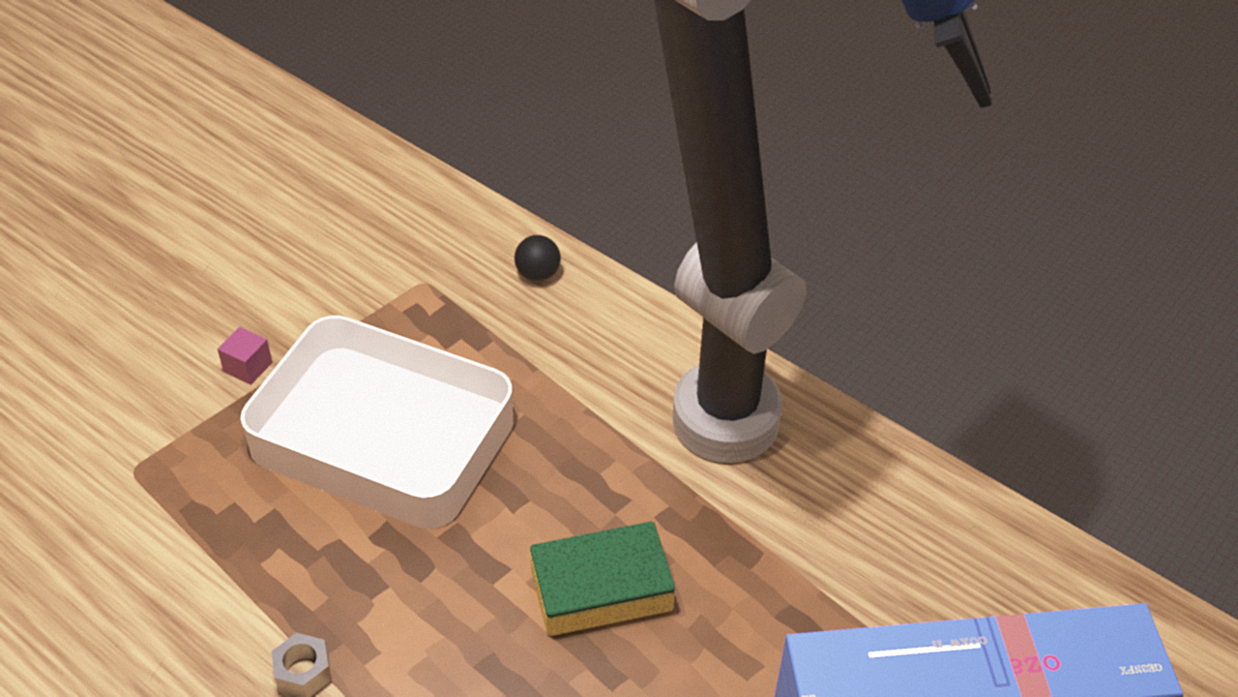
nearest pick (the nut near (298, 651), the ball near (537, 257))	the nut
the surface at (821, 250) vs the block near (245, 355) closest	the block near (245, 355)
sensor-to-surface at (1168, 632) distance	1.10 m
camera depth of the surface at (686, 313)	1.32 m
range the block near (245, 355) to the surface at (821, 250)	1.35 m
depth to the tray near (380, 420)	1.22 m
3D distance between the tray near (380, 420) and the surface at (590, 297)	0.23 m
